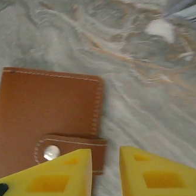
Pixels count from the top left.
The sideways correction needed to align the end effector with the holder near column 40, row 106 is 4.3 cm to the left.
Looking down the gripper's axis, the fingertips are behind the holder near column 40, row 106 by 6.1 cm.
